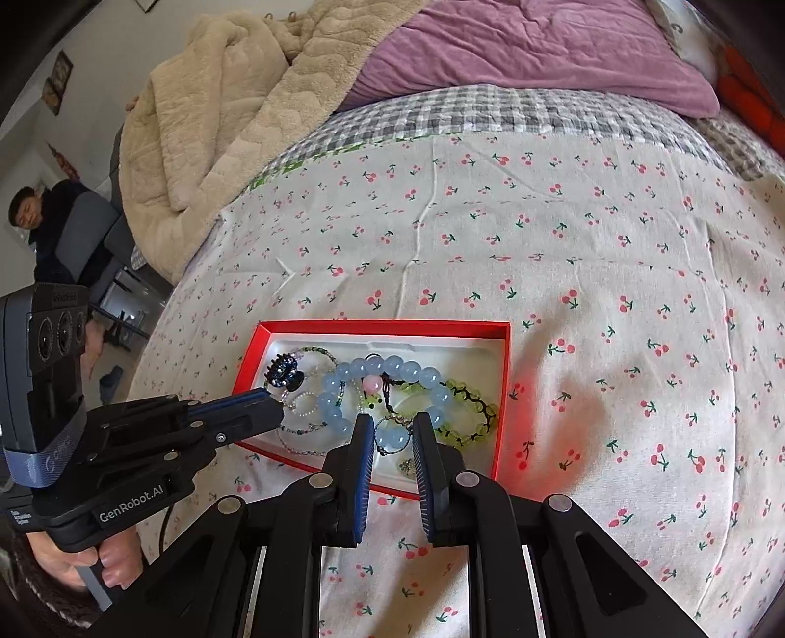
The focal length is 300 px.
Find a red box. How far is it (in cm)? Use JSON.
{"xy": [320, 326], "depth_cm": 19.6}
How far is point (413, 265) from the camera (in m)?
0.247
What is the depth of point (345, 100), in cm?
45.8
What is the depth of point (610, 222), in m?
0.190
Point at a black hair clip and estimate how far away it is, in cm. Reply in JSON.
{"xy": [282, 373], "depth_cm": 19.1}
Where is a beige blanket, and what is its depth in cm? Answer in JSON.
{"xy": [181, 138], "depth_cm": 44.8}
